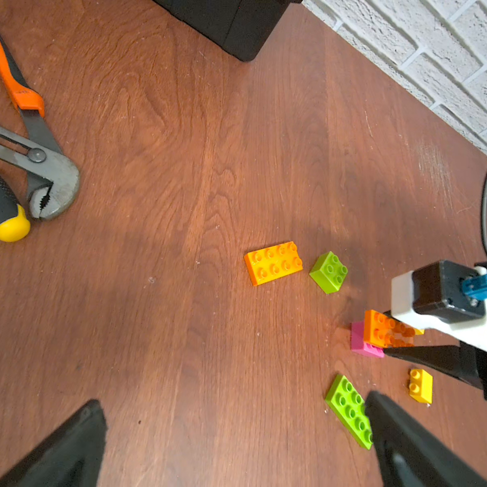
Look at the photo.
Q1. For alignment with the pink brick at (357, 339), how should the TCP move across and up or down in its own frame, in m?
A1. 0.14 to the right, 0.14 down

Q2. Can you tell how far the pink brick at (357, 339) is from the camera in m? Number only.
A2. 0.31

